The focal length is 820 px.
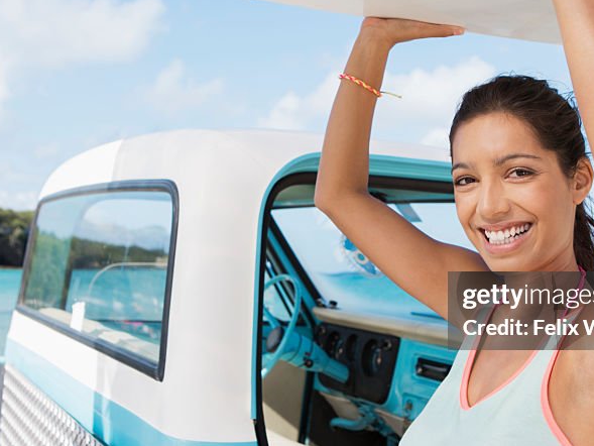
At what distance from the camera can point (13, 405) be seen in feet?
12.8

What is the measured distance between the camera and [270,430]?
4.82 m

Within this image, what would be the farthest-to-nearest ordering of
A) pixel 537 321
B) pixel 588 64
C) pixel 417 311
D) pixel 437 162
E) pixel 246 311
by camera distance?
pixel 417 311 → pixel 437 162 → pixel 246 311 → pixel 537 321 → pixel 588 64

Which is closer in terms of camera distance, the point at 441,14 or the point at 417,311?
the point at 441,14

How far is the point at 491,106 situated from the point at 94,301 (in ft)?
7.26

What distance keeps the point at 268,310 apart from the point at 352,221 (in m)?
3.09

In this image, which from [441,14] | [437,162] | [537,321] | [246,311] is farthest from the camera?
[437,162]

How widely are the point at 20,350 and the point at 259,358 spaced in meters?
2.09

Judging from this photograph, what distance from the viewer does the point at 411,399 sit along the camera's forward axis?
3971mm

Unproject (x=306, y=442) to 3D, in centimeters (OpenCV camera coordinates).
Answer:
(6, 126, 475)

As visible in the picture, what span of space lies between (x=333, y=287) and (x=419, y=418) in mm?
3107

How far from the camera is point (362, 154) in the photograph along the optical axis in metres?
1.96

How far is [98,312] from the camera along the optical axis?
325 cm

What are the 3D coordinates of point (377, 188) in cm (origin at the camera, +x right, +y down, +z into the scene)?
(30, -13, 305)

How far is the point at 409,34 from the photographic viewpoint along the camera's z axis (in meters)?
1.94

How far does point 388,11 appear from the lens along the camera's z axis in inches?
74.6

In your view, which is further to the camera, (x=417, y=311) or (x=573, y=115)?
(x=417, y=311)

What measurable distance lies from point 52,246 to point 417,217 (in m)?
1.78

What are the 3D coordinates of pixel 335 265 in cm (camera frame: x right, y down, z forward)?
(21, 24, 454)

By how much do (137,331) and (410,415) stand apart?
169 centimetres

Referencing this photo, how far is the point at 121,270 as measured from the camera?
3140 millimetres

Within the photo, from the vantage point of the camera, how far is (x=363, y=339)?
14.1ft
